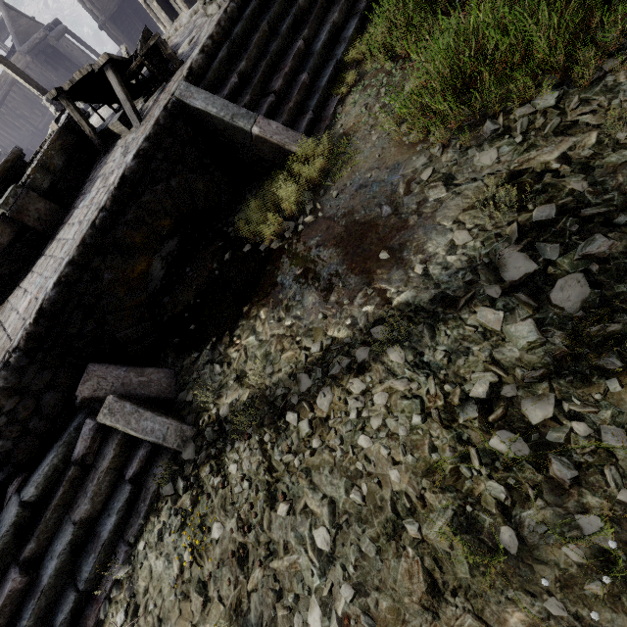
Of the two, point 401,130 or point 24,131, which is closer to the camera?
point 401,130

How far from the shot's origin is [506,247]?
253cm

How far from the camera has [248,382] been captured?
11.8ft

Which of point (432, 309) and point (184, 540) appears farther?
point (184, 540)

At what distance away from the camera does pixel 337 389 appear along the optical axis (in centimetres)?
290

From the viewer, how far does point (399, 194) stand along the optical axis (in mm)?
3459

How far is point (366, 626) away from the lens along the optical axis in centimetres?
203

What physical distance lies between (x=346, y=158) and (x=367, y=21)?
329 centimetres

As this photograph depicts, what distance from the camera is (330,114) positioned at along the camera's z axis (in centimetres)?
493

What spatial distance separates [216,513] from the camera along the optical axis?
3.10 m

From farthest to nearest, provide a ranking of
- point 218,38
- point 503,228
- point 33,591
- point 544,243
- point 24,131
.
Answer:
point 24,131 → point 218,38 → point 33,591 → point 503,228 → point 544,243

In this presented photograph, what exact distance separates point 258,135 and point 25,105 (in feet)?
109

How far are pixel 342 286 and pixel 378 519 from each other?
2.09m

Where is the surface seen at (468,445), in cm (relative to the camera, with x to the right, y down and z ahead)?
(106, 90, 215)

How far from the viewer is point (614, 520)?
64.9 inches

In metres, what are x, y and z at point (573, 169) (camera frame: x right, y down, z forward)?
(2.08, -1.15, 2.50)

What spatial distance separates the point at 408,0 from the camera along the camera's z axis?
4.17m

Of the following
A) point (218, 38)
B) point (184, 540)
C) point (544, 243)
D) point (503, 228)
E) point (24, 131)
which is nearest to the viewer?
point (544, 243)

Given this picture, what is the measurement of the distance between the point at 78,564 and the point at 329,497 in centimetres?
331

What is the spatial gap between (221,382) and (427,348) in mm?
2481

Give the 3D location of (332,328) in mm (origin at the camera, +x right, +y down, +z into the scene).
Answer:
(196, 156, 3219)

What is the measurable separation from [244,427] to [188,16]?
366 inches

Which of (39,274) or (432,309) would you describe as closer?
(432,309)
